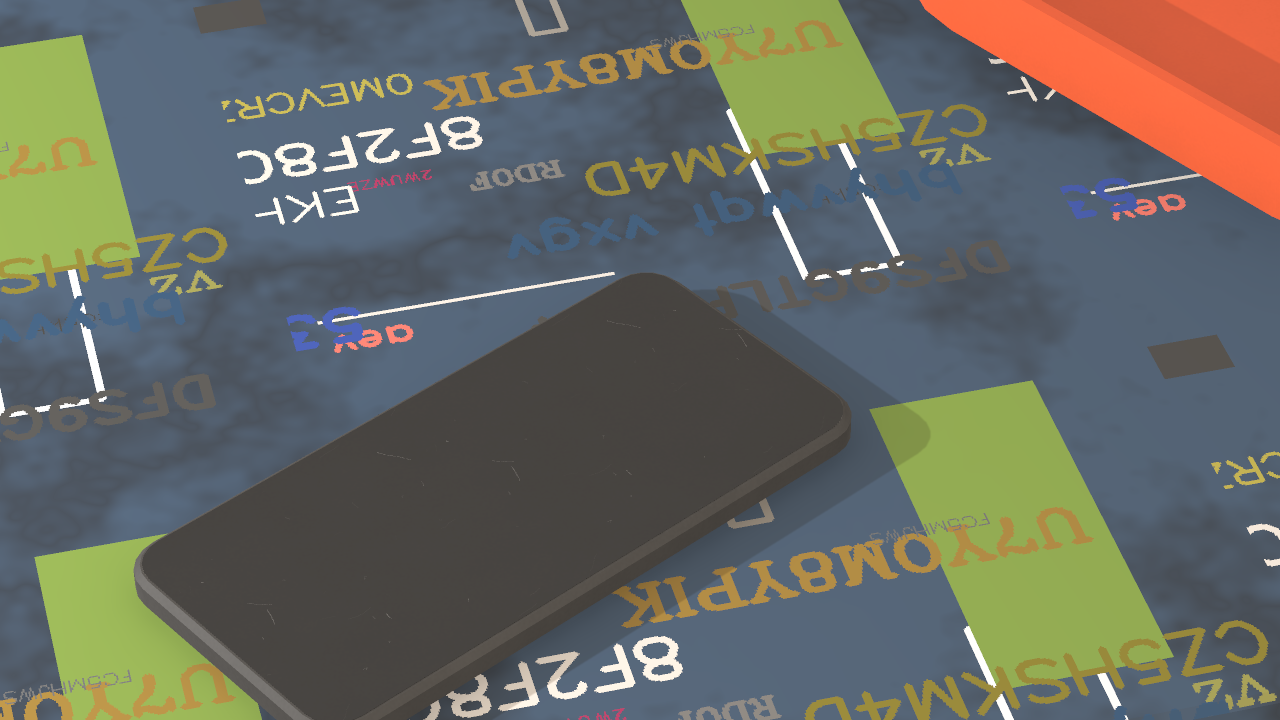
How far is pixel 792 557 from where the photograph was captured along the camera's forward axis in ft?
3.003

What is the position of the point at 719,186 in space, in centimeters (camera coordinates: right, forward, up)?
(2.0, 101.9, 4.4)

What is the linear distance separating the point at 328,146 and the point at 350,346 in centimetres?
8.0

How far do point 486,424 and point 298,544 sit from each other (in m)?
0.058

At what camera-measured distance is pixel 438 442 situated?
0.933 m

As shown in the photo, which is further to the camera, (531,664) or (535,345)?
(535,345)

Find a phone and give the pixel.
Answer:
(491, 505)

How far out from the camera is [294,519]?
914 mm

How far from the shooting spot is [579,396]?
945 millimetres

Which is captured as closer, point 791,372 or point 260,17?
point 791,372

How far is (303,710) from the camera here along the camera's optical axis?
868 millimetres

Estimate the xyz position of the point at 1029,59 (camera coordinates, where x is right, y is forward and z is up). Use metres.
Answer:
(0.101, 1.051, 0.078)

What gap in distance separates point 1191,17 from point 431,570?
0.289 meters

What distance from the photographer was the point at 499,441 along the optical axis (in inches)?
36.75

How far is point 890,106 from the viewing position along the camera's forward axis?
3.426 feet

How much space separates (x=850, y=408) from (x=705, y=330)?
4.0cm

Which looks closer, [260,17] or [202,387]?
[202,387]

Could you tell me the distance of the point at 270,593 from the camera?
2.938ft
